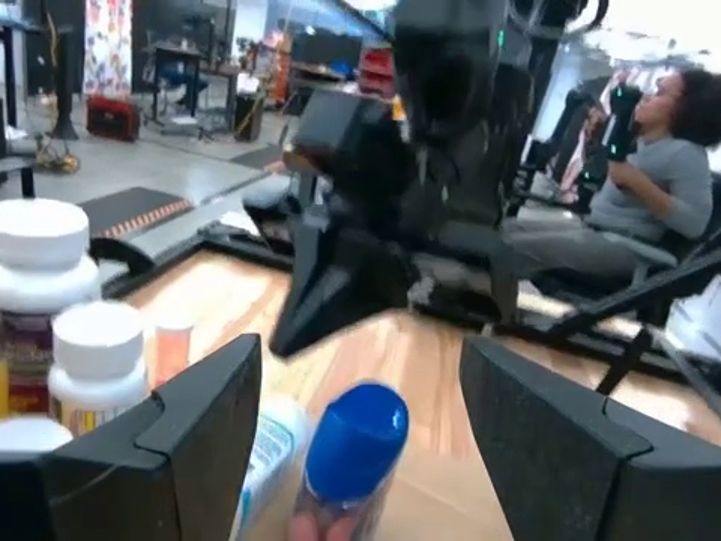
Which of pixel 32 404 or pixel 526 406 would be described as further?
pixel 32 404

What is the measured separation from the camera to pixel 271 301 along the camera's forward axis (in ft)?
1.935

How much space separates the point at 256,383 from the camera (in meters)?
0.096

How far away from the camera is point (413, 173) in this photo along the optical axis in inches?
10.14

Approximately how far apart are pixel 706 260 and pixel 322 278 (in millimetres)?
522

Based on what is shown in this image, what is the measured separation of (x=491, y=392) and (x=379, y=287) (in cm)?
17.6

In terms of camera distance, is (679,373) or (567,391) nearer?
(567,391)

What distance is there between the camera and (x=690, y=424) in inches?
21.46

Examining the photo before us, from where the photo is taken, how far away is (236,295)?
22.96 inches

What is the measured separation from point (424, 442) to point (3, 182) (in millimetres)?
3408

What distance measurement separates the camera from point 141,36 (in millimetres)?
4782

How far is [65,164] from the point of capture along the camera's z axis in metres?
3.405

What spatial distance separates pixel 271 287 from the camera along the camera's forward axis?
0.625 meters

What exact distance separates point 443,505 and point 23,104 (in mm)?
4482

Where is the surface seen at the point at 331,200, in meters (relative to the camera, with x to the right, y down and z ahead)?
(-0.016, -0.036, 0.254)

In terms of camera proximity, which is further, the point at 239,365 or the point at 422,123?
the point at 422,123

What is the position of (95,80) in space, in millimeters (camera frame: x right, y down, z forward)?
(-2628, -1885, 4621)

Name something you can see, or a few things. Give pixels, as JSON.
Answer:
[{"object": "person", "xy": [660, 143]}]
